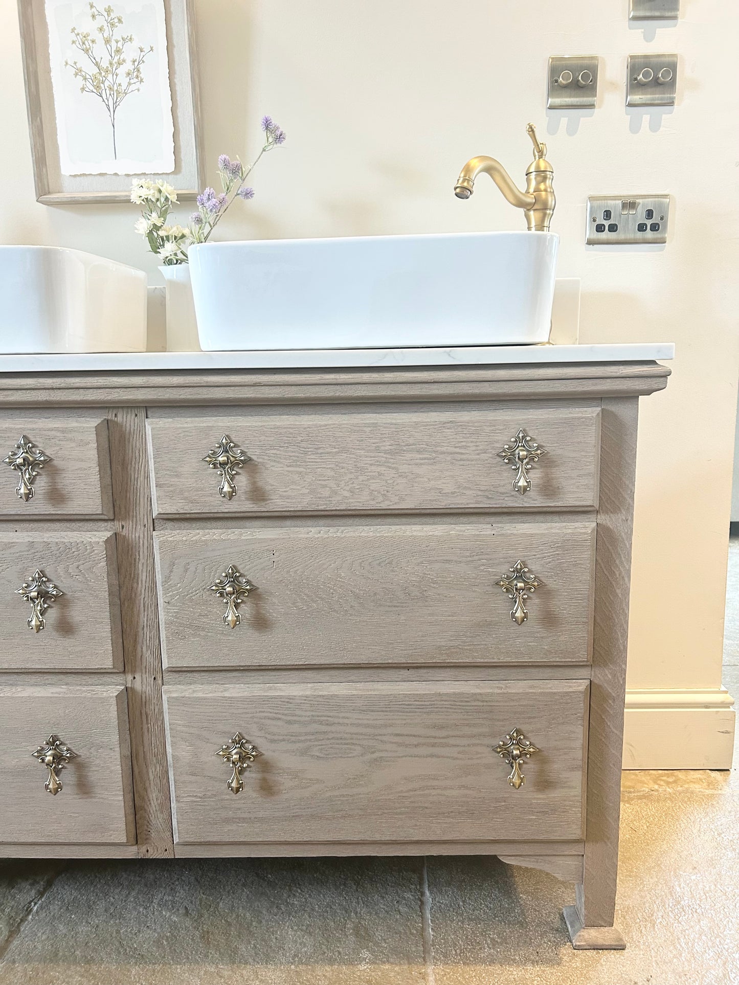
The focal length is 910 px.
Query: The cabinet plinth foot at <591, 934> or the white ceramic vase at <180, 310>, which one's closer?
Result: the cabinet plinth foot
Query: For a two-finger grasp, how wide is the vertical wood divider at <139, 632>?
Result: 41 mm
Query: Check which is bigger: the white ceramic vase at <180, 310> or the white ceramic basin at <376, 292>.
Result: the white ceramic basin
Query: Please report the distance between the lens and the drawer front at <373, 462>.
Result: 1125 mm
